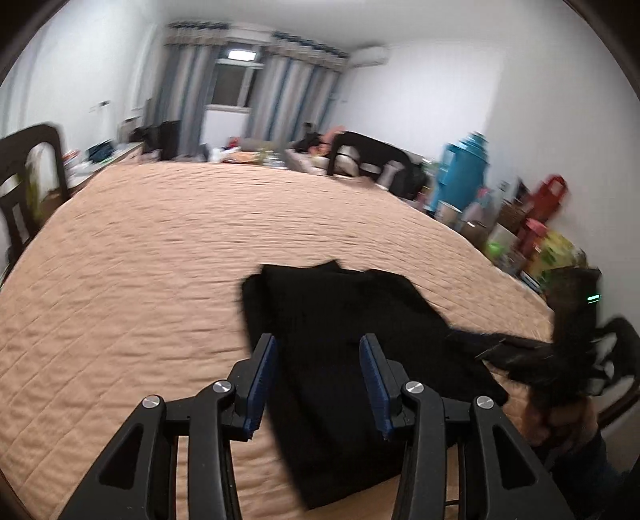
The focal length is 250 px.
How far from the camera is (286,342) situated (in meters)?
0.179

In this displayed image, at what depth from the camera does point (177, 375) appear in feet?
0.478

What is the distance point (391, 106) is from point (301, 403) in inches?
144.07

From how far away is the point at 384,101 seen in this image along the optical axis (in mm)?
2801

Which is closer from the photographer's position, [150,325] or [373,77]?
[150,325]

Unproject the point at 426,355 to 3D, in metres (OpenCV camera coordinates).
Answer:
(0.100, 0.072, 0.198)

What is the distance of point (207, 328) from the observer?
0.189 metres

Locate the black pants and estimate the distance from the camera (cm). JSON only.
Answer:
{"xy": [344, 331], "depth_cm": 19.8}

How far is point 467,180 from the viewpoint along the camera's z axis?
692 mm

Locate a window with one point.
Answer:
(235, 84)

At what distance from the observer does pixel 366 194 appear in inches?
28.14

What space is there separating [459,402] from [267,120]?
4.562m

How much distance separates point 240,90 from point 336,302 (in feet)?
14.767

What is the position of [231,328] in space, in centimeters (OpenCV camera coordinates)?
(-7.2, 4.5, 19.8)

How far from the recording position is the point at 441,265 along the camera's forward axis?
17.24 inches

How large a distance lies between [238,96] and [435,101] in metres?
3.098

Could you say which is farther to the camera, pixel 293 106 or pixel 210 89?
pixel 293 106

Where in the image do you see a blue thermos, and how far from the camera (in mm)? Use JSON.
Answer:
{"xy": [463, 176], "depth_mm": 695}

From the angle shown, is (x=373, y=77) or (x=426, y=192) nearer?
(x=426, y=192)

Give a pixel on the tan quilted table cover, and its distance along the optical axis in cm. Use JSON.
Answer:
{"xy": [152, 256], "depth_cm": 23.7}

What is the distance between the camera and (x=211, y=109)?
313.6cm
